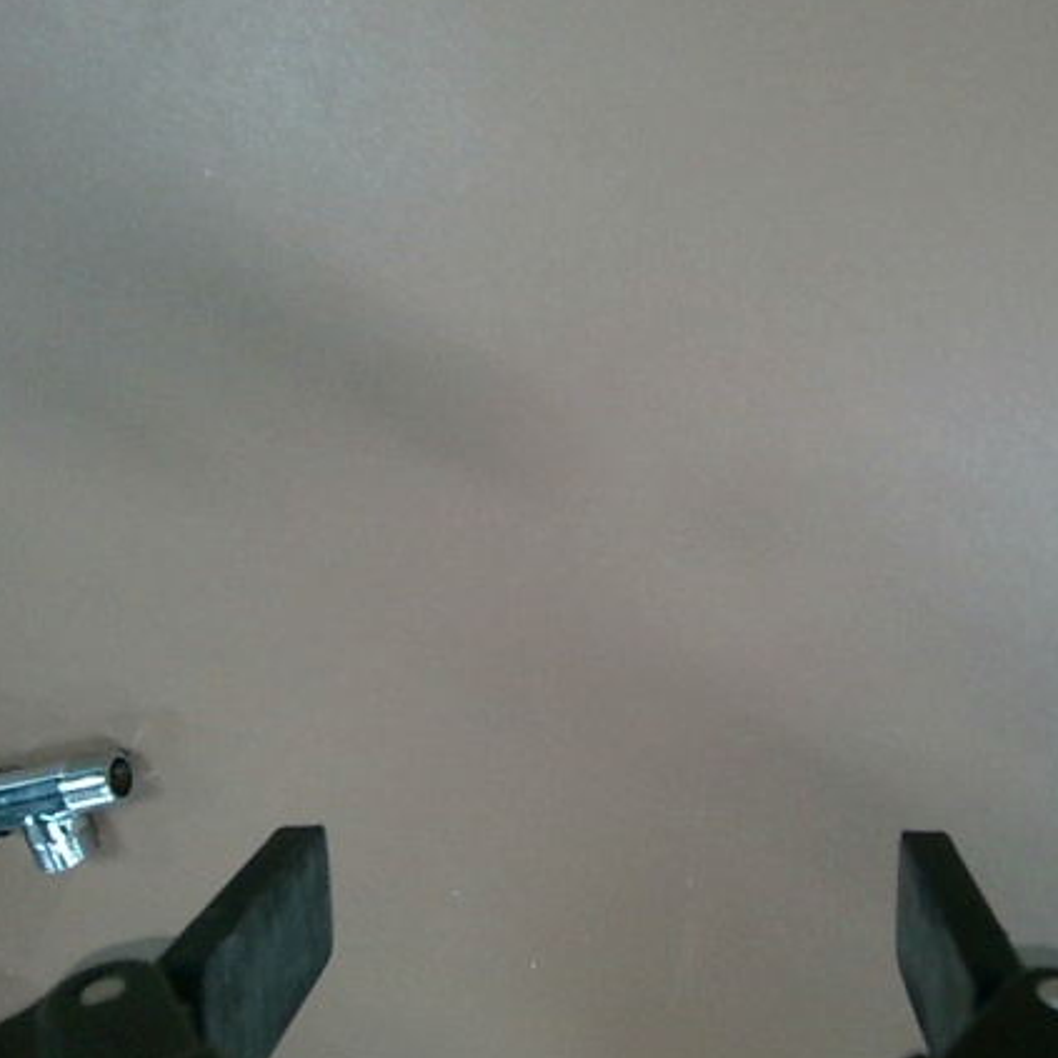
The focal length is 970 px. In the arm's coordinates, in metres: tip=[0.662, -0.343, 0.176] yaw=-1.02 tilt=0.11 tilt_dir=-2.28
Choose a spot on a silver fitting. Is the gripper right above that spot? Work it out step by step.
Silver fitting: pixel (51, 801)
Where the gripper would land: (626, 601)
Offset right in the picture: about -0.201 m
Offset up in the picture: about -0.063 m
Picture right, in the arm's axes = (cos(yaw), sin(yaw)) = (cos(-1.02), sin(-1.02)) = (0.523, -0.852)
Picture up, in the arm's axes = (-sin(yaw), cos(yaw)) = (0.852, 0.523)
Move = offset right * picture right + offset up * picture up = -0.201 * (0.523, -0.852) + (-0.063) * (0.852, 0.523) = (-0.159, 0.138) m
Target = tip + move = (0.662, -0.343) + (-0.159, 0.138) = (0.503, -0.205) m
Length of the move = sqrt((-0.159)^2 + 0.138^2) = 0.211 m
Lined up (within 0.02 m)? 0.211 >= 0.02, so no
